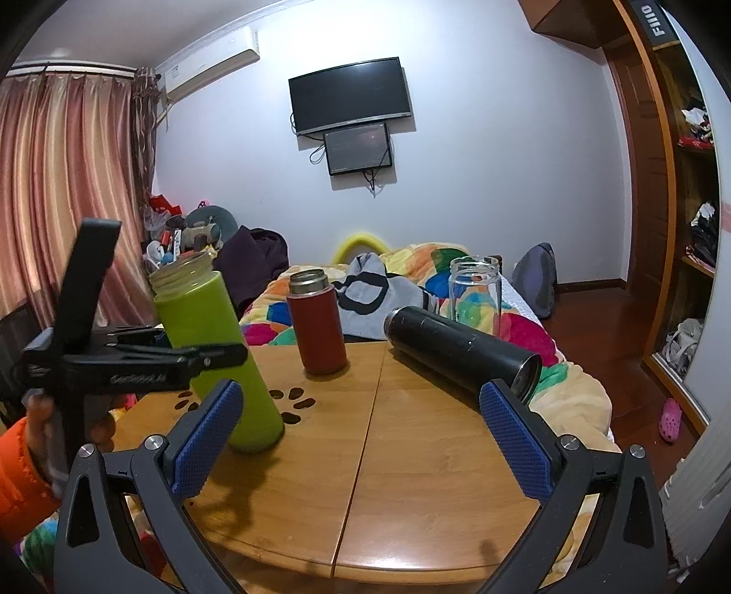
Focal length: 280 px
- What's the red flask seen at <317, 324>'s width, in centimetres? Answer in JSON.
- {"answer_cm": 5.9}
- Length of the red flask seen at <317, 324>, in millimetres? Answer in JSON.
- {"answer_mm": 137}
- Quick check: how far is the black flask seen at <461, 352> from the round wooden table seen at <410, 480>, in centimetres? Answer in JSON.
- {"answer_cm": 13.3}
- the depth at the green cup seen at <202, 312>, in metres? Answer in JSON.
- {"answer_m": 0.178}
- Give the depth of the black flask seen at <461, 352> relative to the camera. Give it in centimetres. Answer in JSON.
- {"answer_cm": 26.4}
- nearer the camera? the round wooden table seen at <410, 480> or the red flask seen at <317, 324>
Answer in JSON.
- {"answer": "round wooden table"}
